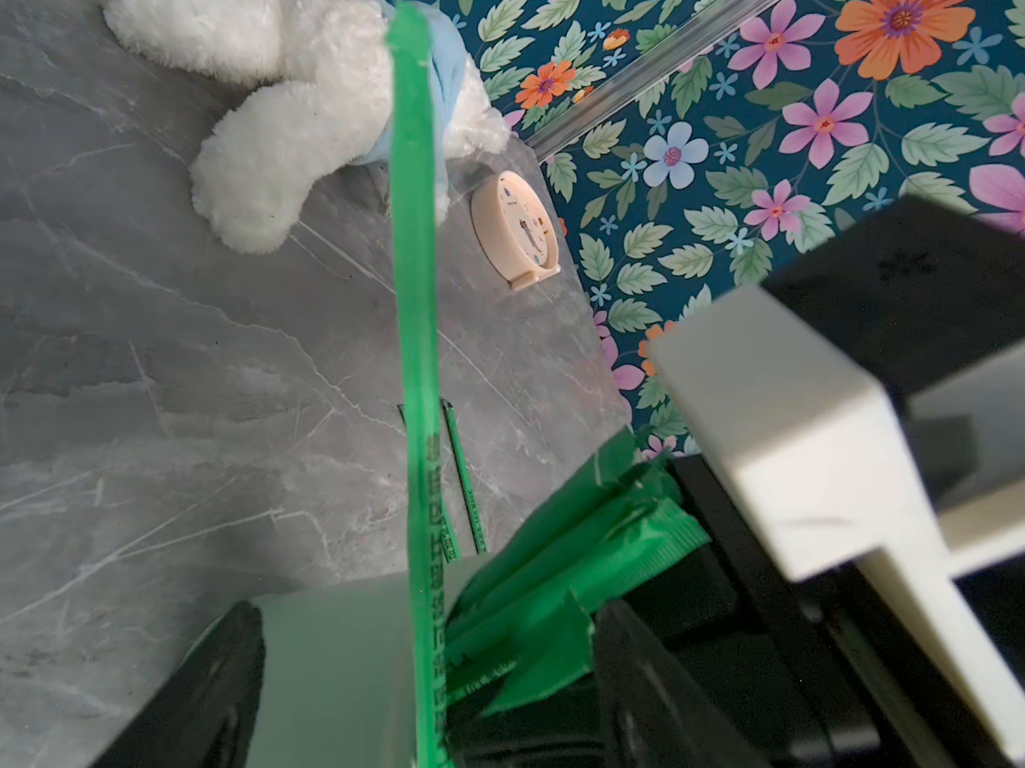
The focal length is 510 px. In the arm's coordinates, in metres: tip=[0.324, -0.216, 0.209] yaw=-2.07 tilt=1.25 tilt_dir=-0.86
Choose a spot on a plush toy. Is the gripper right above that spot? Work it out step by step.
Plush toy: pixel (296, 37)
Spot straight below the gripper: (89, 680)
Offset right in the image ≈ -0.021 m, after correcting for the viewing angle (in raw pixels, the point is right of the landing spot)
Offset up in the image ≈ 0.323 m
Image right, in the arm's axes = (cos(yaw), sin(yaw)) = (cos(-2.07), sin(-2.07)) = (-0.479, -0.878)
Image up, in the arm's axes = (-sin(yaw), cos(yaw)) = (0.878, -0.479)
Move = offset right * image right + offset up * image up = -0.021 * (-0.479, -0.878) + 0.323 * (0.878, -0.479) = (0.294, -0.136) m
Goal = tip + move = (0.324, -0.216) + (0.294, -0.136) = (0.618, -0.352) m
Distance to move = sqrt(0.294^2 + (-0.136)^2) = 0.324 m
Lined up (within 0.02 m)? 0.324 >= 0.02, so no
